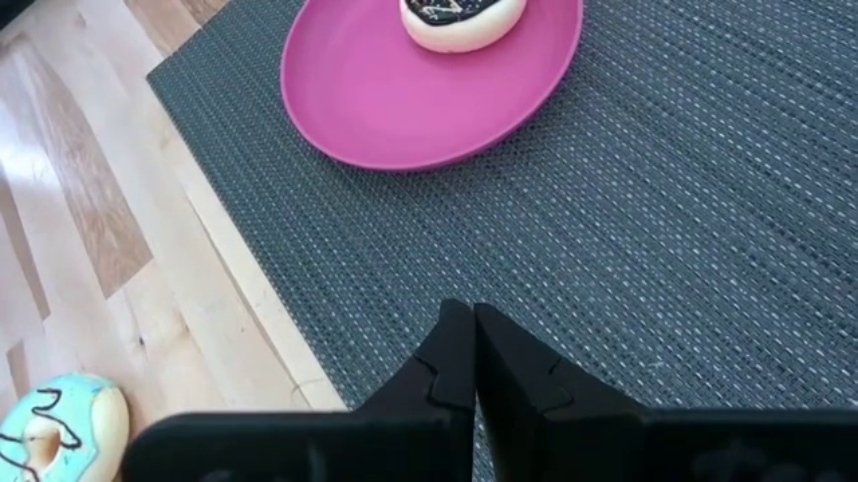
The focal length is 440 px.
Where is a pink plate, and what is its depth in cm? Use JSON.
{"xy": [400, 107], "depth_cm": 28.3}
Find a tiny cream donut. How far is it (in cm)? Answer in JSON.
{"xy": [453, 26], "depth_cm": 25.9}
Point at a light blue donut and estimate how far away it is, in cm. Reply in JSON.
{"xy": [75, 387], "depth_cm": 25.7}
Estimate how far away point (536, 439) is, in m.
0.06
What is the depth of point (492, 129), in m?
0.26
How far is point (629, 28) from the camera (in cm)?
26.2
